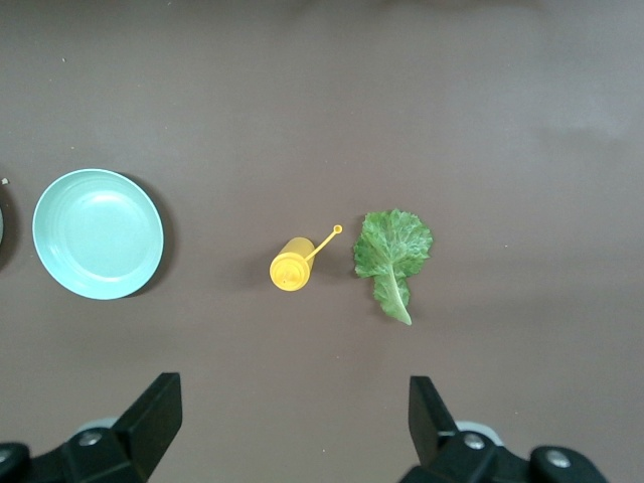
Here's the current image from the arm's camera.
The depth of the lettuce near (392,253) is 57.9cm.
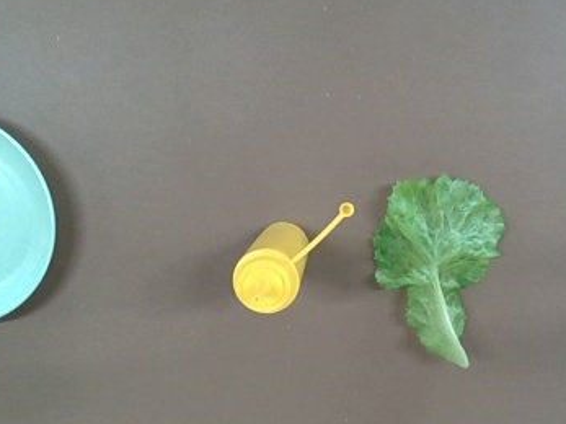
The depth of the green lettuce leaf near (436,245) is 55.5cm.
